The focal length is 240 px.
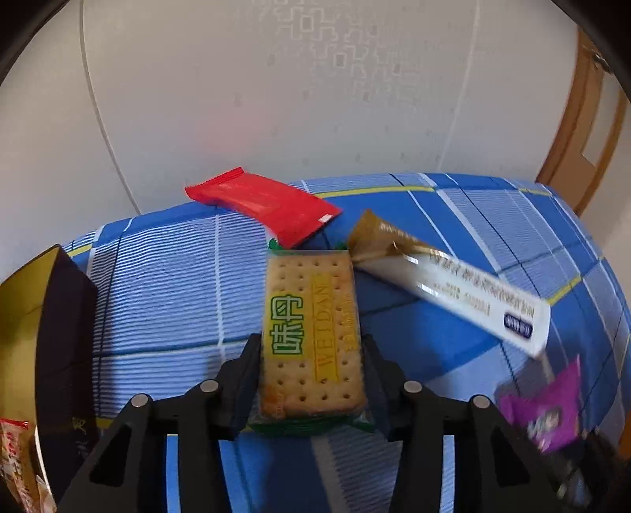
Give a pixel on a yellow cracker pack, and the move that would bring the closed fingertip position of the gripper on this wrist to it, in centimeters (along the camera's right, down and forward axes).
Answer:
[311, 339], offset (0.1, -0.6, -2.2)

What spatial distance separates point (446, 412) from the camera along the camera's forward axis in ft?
0.209

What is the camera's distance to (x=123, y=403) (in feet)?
0.320

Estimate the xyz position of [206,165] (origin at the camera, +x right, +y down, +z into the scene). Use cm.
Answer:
(-10.4, -11.0, 20.8)

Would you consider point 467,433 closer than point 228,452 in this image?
Yes

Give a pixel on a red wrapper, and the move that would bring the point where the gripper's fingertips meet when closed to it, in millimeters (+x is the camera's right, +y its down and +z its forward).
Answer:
[264, 207], offset (-33, -83, 37)

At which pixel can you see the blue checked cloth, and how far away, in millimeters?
(165, 292), 143 millimeters

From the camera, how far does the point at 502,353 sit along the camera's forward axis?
11.9 centimetres

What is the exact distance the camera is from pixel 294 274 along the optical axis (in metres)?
0.128

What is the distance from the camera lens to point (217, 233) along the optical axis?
17.2cm

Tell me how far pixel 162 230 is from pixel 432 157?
325mm

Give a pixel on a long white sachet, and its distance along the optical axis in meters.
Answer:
(453,292), 0.134 meters

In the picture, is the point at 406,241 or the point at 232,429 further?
the point at 406,241

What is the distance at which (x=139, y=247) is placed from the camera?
163 millimetres

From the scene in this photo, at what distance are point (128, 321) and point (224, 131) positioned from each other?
0.179 meters

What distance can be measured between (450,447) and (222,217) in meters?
0.222

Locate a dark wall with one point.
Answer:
[59,347]

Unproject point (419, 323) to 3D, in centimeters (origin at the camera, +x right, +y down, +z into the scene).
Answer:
(6.6, 2.9, 13.5)

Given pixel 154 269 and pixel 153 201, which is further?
pixel 153 201

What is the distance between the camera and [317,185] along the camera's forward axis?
20.9cm

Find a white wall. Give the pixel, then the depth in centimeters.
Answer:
(315, 98), 18.3 centimeters

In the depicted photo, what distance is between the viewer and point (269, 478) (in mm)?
85

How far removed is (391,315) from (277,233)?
9.0cm
